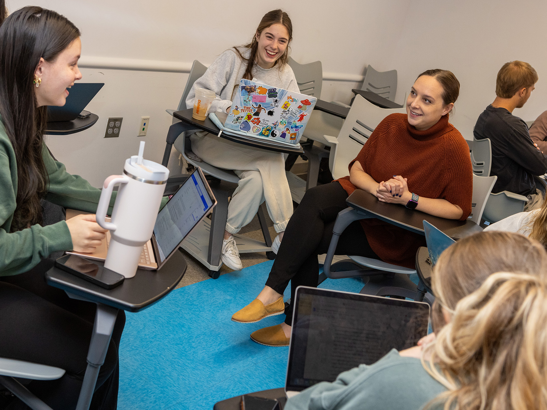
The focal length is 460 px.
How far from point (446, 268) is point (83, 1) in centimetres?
241

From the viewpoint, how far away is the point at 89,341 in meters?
1.08

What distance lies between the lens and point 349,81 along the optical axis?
4617 mm

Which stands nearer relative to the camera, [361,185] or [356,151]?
[361,185]

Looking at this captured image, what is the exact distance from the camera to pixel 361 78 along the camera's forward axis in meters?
4.73

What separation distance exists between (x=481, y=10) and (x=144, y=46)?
11.4ft

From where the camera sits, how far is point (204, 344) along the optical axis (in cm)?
190

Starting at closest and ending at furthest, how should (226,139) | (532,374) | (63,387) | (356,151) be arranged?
(532,374), (63,387), (226,139), (356,151)

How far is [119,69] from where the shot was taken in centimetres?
270

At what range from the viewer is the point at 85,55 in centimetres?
250

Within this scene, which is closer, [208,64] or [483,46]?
[208,64]

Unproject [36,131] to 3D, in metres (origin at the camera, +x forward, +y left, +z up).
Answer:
(1.13, 0.59, 0.18)

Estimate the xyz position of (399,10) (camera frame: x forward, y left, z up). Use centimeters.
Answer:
(484, -134, 206)

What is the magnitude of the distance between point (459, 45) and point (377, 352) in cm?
458

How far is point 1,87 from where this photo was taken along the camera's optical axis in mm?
1026

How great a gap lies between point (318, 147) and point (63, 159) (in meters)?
1.76

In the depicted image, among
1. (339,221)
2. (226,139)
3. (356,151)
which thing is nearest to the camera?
(339,221)

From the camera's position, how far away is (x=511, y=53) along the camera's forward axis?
438 centimetres

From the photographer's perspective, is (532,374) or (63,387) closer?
(532,374)

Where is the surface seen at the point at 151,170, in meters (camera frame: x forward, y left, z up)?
(0.88, 0.23, 0.07)

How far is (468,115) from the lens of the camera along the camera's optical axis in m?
4.74

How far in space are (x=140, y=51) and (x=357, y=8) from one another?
7.82ft

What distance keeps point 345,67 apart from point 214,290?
300 centimetres
